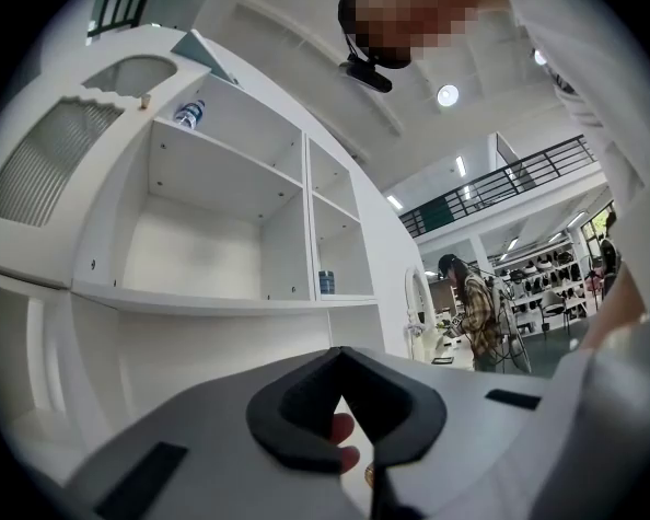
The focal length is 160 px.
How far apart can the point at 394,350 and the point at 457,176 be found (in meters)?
5.999

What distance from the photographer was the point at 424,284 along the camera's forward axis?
167.2 centimetres

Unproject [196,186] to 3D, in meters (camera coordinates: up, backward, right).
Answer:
(0.193, -0.359, -0.341)

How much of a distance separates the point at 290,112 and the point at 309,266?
1344 mm

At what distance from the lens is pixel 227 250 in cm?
47.0

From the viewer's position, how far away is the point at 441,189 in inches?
176.67

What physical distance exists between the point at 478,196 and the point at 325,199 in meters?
4.436

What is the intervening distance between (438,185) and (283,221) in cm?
595.1

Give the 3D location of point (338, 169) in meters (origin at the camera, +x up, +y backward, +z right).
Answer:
(0.426, -0.716, 0.060)

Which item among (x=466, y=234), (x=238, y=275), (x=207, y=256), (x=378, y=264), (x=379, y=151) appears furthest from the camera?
(x=379, y=151)

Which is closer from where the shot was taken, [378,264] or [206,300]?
[206,300]

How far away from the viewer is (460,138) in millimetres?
3294

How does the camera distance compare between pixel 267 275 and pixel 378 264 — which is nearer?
pixel 267 275

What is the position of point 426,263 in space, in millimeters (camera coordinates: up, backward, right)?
(-97, -4706, 3205)

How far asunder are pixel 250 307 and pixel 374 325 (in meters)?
0.433

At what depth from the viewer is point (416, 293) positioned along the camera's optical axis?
155.3cm

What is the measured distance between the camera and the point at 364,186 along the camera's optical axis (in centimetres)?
148.3

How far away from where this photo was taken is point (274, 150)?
23.49 inches

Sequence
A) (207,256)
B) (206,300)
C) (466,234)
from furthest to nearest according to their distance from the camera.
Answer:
(466,234)
(207,256)
(206,300)

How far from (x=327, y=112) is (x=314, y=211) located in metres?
4.837

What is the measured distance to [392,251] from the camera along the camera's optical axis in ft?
4.604

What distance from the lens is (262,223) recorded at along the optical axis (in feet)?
1.830

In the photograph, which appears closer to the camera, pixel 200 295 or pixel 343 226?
pixel 200 295
